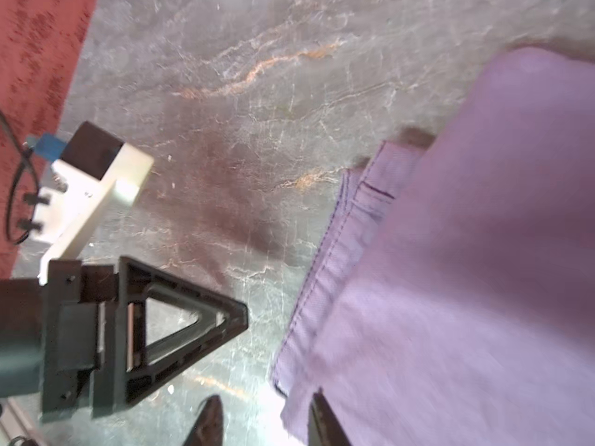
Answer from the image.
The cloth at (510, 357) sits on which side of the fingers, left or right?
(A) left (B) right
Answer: (B)
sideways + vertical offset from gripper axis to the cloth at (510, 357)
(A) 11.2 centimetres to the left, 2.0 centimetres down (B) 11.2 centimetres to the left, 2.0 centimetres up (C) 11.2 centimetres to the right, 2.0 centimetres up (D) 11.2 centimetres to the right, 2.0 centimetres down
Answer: (D)
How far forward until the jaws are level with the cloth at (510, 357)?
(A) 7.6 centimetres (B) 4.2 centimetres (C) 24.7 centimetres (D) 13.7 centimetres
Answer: (B)
